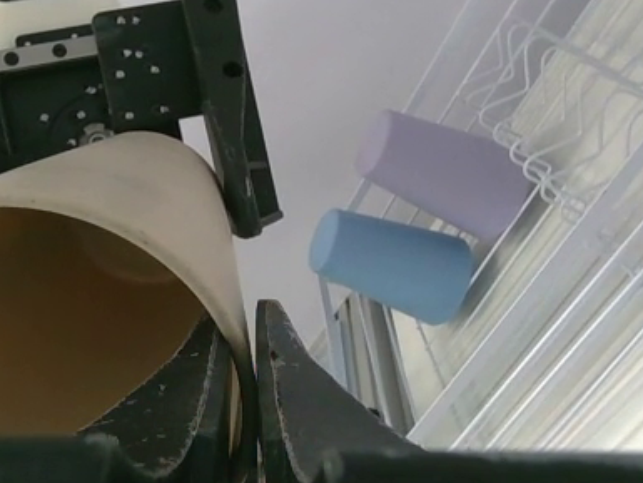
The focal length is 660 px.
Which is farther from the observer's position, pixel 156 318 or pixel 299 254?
pixel 299 254

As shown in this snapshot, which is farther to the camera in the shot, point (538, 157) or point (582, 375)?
point (538, 157)

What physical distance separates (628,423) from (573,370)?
6.2 centimetres

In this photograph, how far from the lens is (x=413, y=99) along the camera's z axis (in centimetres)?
71.8

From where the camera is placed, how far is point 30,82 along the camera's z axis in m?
0.269

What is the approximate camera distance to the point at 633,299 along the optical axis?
1.483 ft

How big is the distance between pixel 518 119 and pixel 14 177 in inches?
24.10

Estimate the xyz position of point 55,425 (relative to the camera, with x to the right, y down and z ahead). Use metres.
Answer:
(-0.066, 0.046, 0.158)

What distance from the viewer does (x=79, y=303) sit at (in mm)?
192

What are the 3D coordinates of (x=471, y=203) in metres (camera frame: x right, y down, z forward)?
(0.123, -0.032, 0.555)

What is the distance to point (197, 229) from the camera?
135mm

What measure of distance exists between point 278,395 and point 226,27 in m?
0.203

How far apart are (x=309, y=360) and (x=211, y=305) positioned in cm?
2.0

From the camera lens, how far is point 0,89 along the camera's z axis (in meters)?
0.263

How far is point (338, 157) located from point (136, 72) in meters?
0.517

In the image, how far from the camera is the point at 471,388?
1.865 feet

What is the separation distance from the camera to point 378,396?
2.306ft

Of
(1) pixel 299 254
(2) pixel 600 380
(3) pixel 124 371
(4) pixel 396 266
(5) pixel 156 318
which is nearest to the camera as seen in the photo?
(3) pixel 124 371

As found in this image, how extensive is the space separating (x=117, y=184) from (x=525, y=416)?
446mm

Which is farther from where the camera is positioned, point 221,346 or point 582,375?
point 582,375

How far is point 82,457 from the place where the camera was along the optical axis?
0.033 meters

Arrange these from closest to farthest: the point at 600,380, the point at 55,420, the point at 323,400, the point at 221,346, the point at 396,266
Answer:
the point at 323,400 < the point at 221,346 < the point at 55,420 < the point at 600,380 < the point at 396,266

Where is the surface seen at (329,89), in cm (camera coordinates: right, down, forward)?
(0.8, -16.8, 72.3)
